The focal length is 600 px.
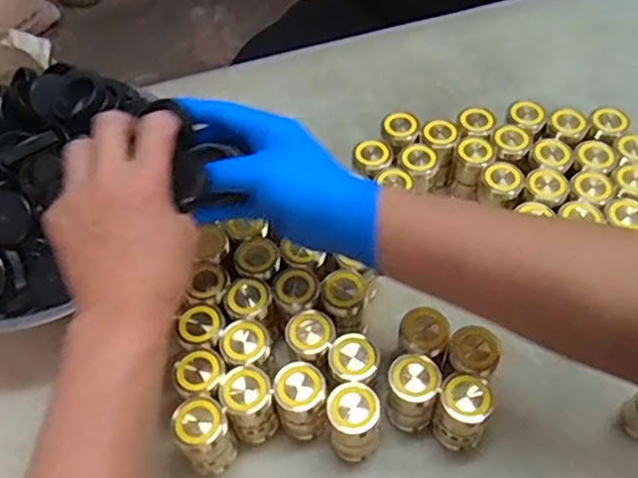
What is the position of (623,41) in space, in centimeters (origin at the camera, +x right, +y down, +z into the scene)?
(37.8, -24.5, 73.7)

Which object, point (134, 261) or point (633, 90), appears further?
point (633, 90)

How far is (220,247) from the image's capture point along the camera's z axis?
52.5 cm

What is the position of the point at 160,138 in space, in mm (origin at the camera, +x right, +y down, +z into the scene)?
(-102, -65, 385)

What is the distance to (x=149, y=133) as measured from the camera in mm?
383

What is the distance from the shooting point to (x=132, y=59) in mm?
1914

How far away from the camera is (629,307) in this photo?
0.32 meters

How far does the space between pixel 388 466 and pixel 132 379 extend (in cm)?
22.4

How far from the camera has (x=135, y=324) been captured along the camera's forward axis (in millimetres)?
352

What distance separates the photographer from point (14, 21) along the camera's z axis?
1.95 metres

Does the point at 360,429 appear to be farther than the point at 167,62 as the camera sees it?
No

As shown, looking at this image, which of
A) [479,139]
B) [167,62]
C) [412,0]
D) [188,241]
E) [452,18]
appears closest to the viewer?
[188,241]

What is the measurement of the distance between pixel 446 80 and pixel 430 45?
6.3 centimetres

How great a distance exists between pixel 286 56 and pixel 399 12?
559 mm

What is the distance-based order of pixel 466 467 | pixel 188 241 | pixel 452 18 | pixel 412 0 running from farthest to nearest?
pixel 412 0, pixel 452 18, pixel 466 467, pixel 188 241

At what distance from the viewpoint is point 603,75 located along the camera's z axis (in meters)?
0.70

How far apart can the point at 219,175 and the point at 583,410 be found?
344 millimetres

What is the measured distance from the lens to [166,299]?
0.38 metres

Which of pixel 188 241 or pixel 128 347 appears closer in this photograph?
pixel 128 347

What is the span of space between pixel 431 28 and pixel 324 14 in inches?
21.05

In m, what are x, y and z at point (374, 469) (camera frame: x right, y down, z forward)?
(0.043, 0.178, 0.462)

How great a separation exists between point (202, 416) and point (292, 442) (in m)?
0.09

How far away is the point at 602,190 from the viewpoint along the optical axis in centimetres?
52.9
